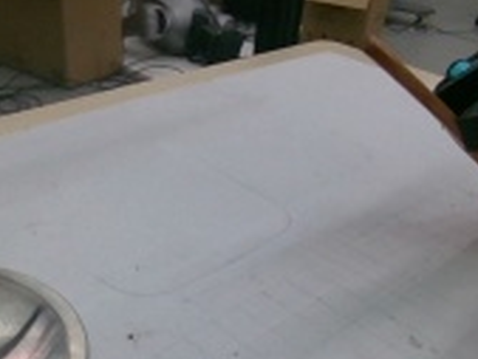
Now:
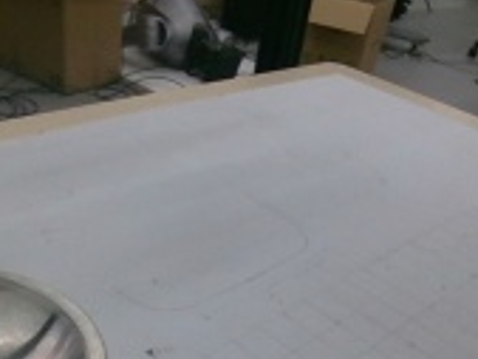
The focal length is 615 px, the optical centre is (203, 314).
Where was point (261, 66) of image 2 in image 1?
[260, 47]
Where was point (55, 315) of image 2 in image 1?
[40, 306]
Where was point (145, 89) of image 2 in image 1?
[146, 78]
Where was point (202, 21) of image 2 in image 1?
[201, 6]
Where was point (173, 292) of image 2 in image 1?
[155, 278]
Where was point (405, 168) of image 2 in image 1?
[393, 142]
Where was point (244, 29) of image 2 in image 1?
[245, 12]
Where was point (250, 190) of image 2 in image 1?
[234, 174]
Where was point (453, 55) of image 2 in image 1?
[460, 24]
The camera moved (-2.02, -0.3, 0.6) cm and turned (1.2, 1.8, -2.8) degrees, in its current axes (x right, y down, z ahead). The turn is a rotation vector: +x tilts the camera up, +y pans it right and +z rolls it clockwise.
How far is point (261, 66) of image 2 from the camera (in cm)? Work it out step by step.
Same point in image 1: (260, 47)
Lens distortion: small
Without the rotation = (260, 47) rotated by (-1.2, -1.8, 2.8) degrees = (253, 65)
Shift in x = 253 - 261 = -8 px, too small to triangulate
Depth ~ 154.1 cm
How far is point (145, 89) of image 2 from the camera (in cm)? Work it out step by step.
Same point in image 1: (146, 78)
Lens distortion: small
Without the rotation = (146, 78) rotated by (-1.2, -1.8, 2.8) degrees = (138, 89)
Shift in x = 138 - 145 = -7 px, too small to triangulate
Depth ~ 223.7 cm
